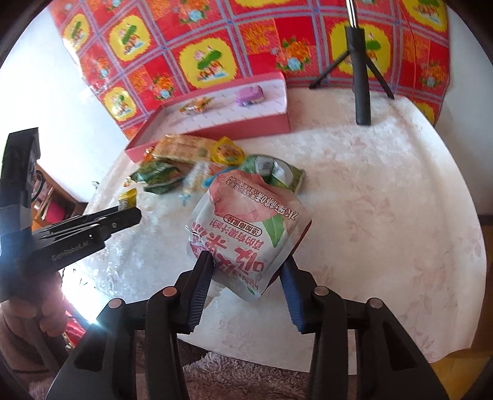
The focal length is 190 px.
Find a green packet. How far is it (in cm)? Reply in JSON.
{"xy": [276, 172], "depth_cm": 14.7}
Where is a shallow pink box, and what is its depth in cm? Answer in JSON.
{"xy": [255, 125], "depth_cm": 21.7}
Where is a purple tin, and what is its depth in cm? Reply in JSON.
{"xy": [252, 95], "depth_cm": 27.6}
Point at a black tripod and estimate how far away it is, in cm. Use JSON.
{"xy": [365, 113], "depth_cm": 19.3}
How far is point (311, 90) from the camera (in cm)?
28.4
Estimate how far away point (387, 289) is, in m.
0.105
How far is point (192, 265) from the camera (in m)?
0.161
